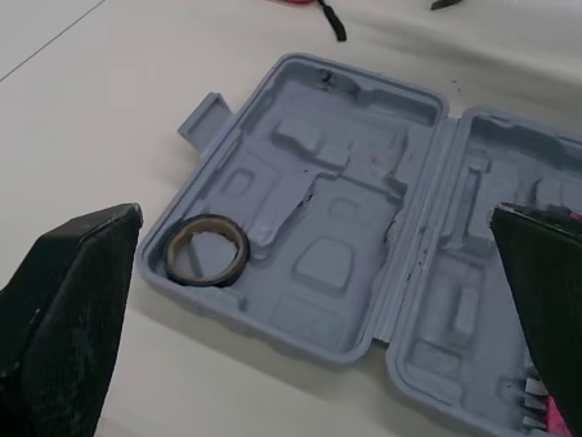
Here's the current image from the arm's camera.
Query: How wide does the hand have to open to take the dark tape roll? No need to be exact. Reply in plain English.
Result: I'd say 4cm.
Query: Tell me how far it is between the tool case located at [362, 192] and the dark tape roll located at [218, 224]. No need to be exact. Reply in plain English.
Result: They're about 9cm apart.
Query: Tell me the distance between the camera and the dark tape roll. No need to be exact. Reply in plain English.
Result: That's 27cm.
Query: Estimate the camera's range to the tool case. No need to be exact. Reply in plain English.
Result: It's about 30cm away.
